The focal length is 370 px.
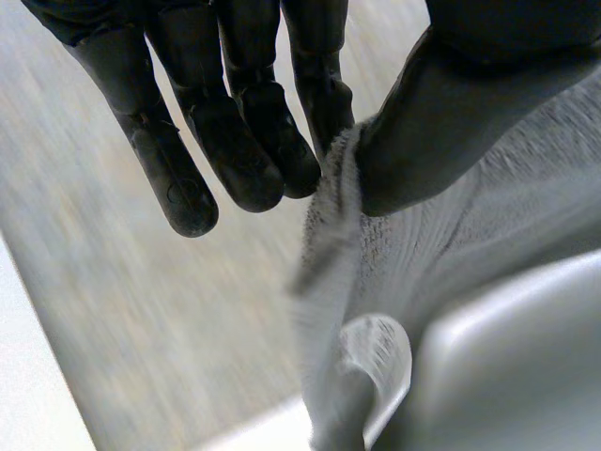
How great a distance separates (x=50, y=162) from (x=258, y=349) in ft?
1.269

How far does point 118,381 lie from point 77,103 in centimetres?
38.5

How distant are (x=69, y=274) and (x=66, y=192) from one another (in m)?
0.112

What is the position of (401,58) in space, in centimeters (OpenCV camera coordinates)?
(16.6, -28.2, 60.7)

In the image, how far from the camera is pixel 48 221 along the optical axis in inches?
19.26

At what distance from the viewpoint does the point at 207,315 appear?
52.3 centimetres

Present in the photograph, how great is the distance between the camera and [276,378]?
538mm

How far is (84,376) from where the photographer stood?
0.487 m

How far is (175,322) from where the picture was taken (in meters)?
0.514

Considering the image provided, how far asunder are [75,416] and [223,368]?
0.622 feet

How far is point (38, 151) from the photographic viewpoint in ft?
1.611

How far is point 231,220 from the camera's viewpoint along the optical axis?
0.538 metres

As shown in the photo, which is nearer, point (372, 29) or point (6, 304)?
point (6, 304)

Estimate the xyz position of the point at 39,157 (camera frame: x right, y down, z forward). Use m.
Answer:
(-0.352, -0.096, 0.491)

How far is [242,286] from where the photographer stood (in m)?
0.536

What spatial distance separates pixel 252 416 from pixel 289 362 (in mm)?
92

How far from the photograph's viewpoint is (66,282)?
489mm

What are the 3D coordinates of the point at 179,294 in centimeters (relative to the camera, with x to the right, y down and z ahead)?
(-17.1, 9.3, 51.8)

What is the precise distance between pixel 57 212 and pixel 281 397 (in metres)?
0.404
